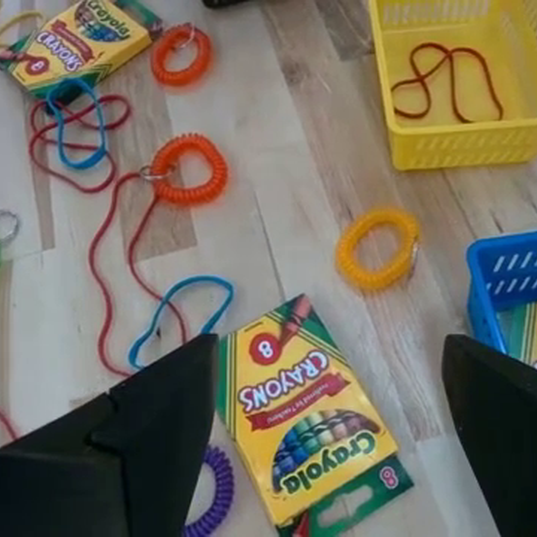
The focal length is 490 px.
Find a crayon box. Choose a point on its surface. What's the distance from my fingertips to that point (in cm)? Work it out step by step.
Where the fingertips would meet: at (331, 353), depth: about 10.9 cm
Crayon box: at (308, 410), depth: about 25.0 cm
Ahead = object depth - fingertip depth = 25.0 - 10.9 = 14.1 cm
Right of the fingertips: about 0.2 cm
Down from the fingertips: about 5.4 cm
Total distance = sqrt(ahead^2 + right^2 + down^2) = sqrt(14.1^2 + 0.2^2 + 5.4^2) = 15.1 cm
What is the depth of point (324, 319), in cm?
28.2
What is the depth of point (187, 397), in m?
0.08
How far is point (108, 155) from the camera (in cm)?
33.7
